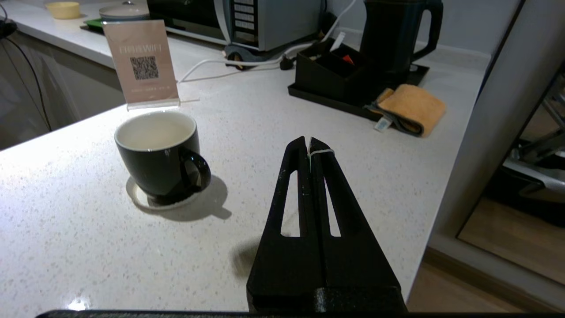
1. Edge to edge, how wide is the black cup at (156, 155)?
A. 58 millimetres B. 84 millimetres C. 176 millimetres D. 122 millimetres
B
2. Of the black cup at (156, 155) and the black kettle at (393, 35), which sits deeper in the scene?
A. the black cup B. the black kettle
B
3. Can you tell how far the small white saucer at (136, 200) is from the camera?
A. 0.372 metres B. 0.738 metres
A
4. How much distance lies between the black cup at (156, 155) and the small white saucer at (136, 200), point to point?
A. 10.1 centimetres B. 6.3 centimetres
A
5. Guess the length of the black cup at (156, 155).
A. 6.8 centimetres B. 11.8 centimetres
B
